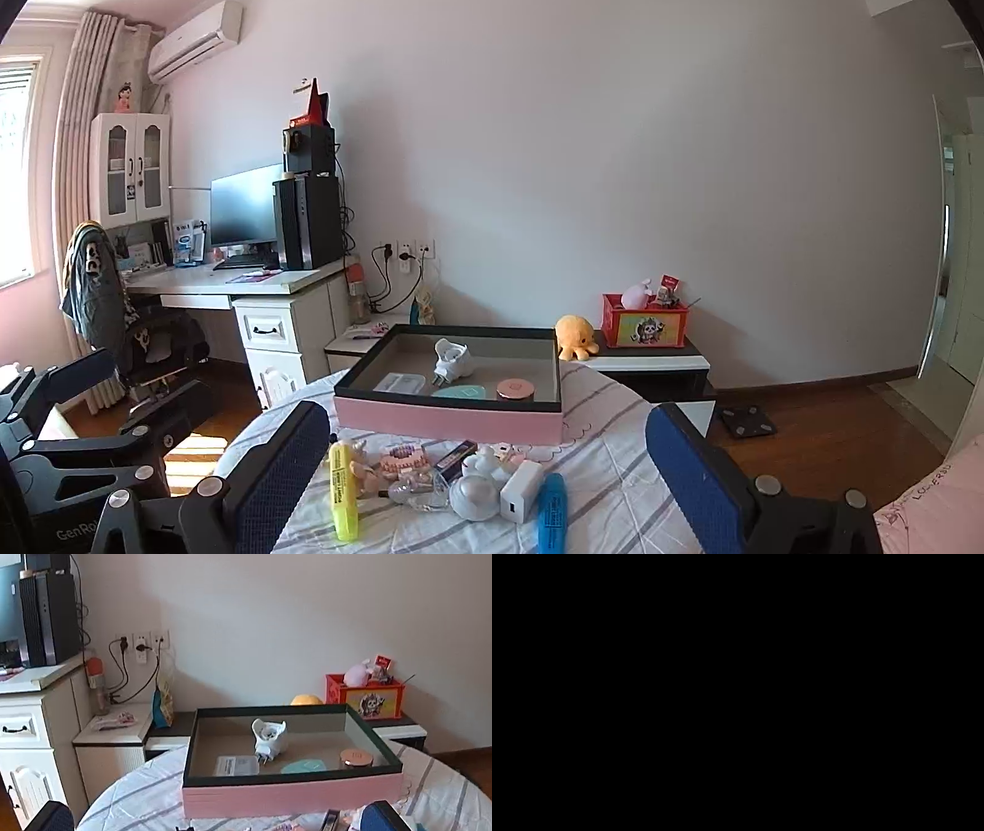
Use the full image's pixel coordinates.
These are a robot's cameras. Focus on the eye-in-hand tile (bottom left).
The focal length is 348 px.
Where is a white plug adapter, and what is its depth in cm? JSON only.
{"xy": [270, 736], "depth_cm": 54.4}
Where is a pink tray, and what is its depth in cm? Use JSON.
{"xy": [290, 800], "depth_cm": 39.8}
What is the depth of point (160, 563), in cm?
143.7
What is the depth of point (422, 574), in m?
1.42
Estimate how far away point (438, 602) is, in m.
1.45
